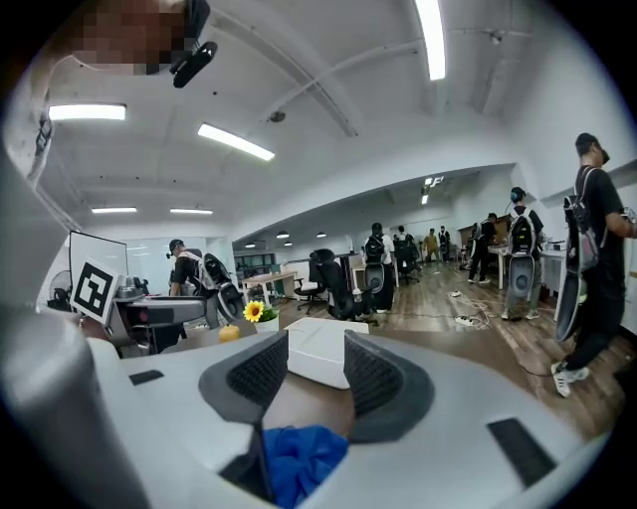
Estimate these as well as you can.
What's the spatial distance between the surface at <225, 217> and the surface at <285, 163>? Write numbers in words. Ten feet
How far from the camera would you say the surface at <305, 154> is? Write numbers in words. Ten feet
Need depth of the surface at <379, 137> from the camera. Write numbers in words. Seven feet
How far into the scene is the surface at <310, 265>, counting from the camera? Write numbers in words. Ten feet
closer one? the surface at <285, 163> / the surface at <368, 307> The surface at <368, 307>
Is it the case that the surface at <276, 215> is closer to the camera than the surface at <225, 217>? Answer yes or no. Yes
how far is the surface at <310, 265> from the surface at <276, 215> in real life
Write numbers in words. Six feet
